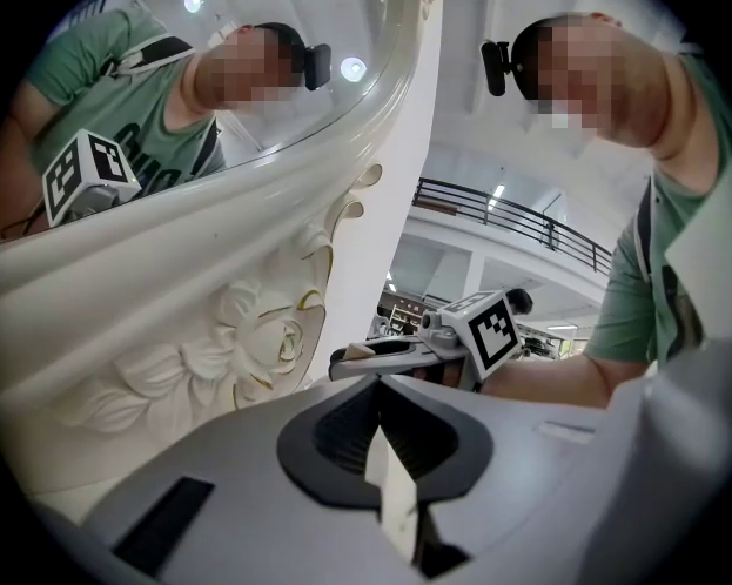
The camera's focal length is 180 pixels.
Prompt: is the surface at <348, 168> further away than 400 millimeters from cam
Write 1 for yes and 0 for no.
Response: 0

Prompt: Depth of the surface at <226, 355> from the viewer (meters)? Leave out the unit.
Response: 0.09

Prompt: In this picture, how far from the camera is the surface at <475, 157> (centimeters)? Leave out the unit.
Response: 325

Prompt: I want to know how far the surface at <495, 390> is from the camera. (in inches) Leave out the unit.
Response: 6

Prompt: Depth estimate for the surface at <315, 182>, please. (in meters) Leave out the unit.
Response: 0.11

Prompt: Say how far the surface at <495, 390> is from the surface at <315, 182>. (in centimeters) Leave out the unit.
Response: 26

